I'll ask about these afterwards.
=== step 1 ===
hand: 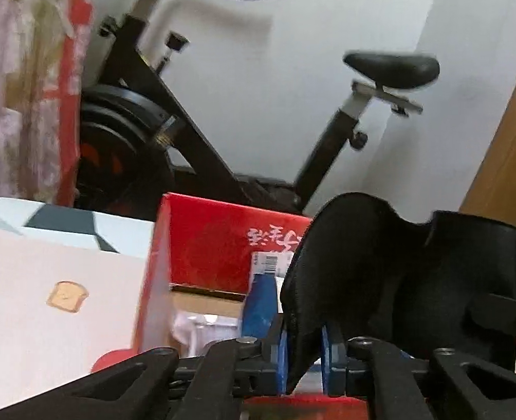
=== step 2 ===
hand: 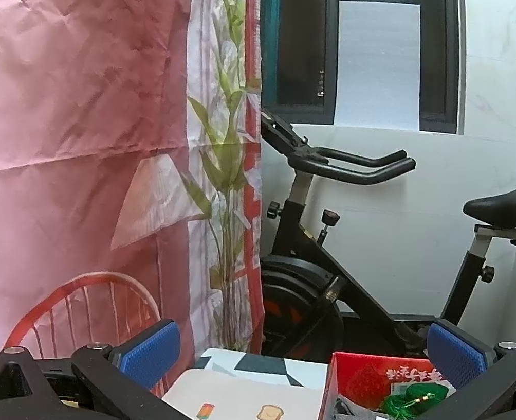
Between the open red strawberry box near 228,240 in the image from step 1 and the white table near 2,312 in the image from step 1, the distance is 26.5 cm.
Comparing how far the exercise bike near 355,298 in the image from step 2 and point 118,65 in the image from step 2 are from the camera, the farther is the exercise bike near 355,298 in the image from step 2.
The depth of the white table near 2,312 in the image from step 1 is 33.2 cm.
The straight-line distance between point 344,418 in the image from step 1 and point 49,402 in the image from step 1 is 20.7 cm.
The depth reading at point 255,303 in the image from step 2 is 106.4 cm.
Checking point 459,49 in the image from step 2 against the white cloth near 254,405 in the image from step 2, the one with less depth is the white cloth near 254,405 in the image from step 2.
